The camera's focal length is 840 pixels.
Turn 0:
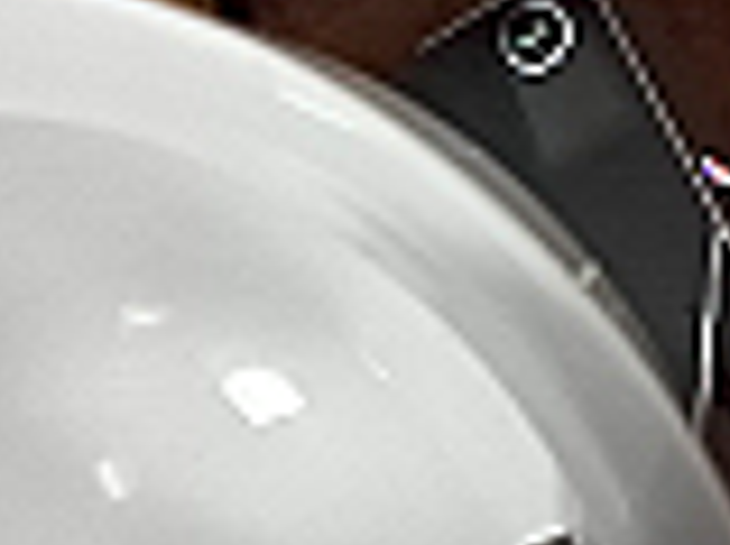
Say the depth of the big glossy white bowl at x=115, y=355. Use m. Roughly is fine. Approx. 0.20 m.
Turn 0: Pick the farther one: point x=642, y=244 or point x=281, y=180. Point x=642, y=244.
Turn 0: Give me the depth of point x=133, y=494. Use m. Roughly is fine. Approx. 0.20 m.
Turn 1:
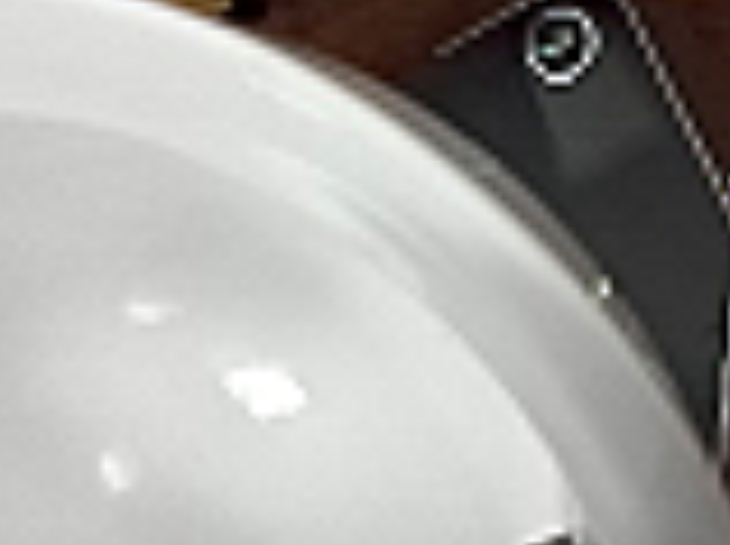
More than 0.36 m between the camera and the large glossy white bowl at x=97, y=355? Nope.
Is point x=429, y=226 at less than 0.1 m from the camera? Nope.
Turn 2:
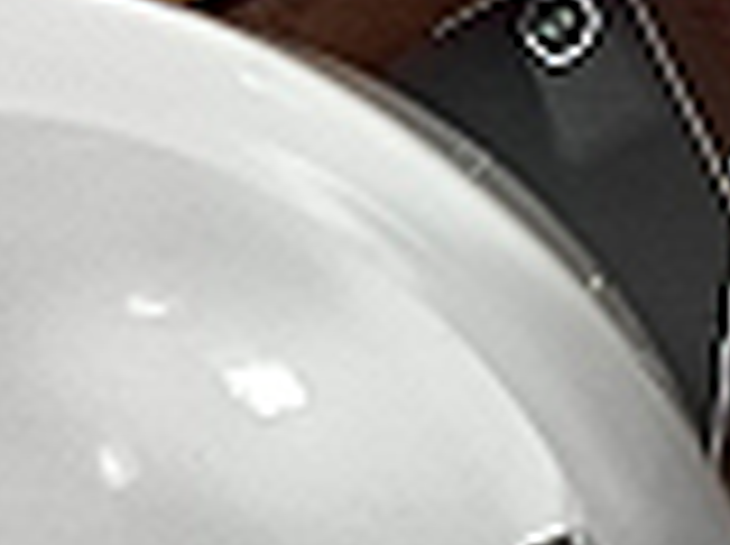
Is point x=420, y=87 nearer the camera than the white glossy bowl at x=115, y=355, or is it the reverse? The white glossy bowl at x=115, y=355.
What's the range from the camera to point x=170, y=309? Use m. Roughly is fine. Approx. 0.18 m.
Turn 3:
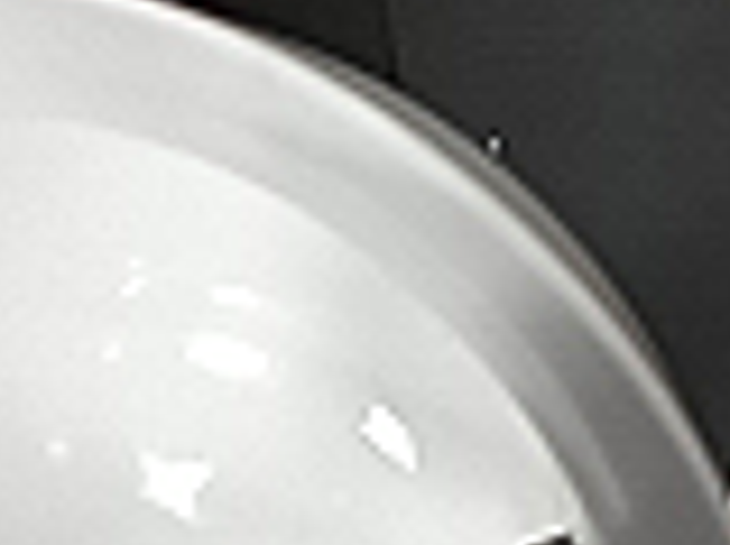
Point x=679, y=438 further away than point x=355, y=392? Nope.
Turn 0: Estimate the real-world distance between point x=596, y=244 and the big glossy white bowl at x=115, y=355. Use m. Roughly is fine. Approx. 0.42 m.
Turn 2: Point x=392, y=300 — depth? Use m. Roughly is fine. Approx. 0.17 m.
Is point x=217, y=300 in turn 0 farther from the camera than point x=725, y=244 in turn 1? Nope.
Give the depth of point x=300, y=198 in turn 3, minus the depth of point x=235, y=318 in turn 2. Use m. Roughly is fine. -0.06 m.
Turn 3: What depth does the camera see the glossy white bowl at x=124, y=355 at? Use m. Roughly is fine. Approx. 0.16 m.
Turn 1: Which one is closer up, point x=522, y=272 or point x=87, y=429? Point x=522, y=272.
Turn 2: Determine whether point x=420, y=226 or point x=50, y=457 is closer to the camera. Point x=420, y=226.
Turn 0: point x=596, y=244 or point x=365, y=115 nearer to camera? Point x=365, y=115.
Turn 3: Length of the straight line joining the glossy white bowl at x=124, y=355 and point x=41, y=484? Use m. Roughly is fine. Approx. 0.03 m.
